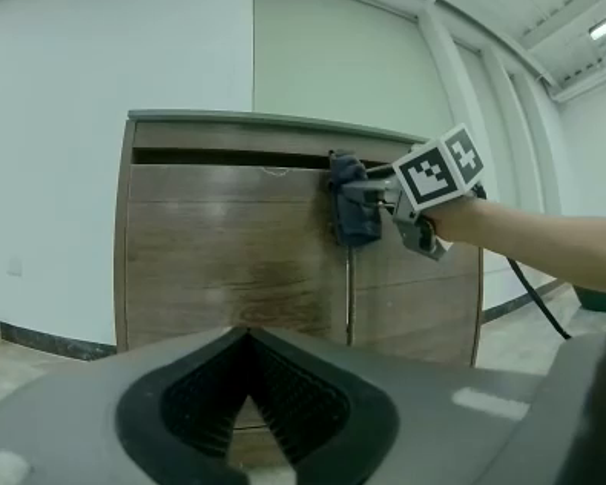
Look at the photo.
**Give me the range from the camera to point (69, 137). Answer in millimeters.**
580 millimeters.

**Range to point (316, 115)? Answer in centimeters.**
110.9 centimeters.

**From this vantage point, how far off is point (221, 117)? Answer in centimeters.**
31.7 centimeters.

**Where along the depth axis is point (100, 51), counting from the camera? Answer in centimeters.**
59.7 centimeters.

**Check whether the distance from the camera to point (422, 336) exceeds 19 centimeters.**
Yes.

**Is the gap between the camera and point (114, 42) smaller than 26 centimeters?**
No.

